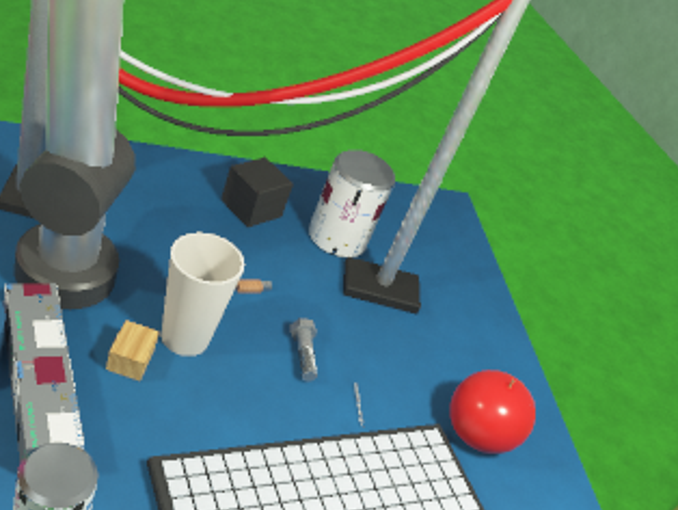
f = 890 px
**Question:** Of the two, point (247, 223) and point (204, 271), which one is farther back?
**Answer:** Point (247, 223).

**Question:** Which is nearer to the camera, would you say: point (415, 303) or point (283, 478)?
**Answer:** Closer: point (283, 478)

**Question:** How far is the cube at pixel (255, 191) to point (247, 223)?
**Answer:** Just about 4.7cm.

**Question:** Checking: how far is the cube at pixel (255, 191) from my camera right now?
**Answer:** Approximately 102.0cm.

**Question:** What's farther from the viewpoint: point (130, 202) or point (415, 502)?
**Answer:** Point (130, 202) lies farther out.

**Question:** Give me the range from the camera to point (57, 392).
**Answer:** About 74.0cm from the camera.

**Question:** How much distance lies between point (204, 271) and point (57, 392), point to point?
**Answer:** Roughly 19.6cm in a straight line.

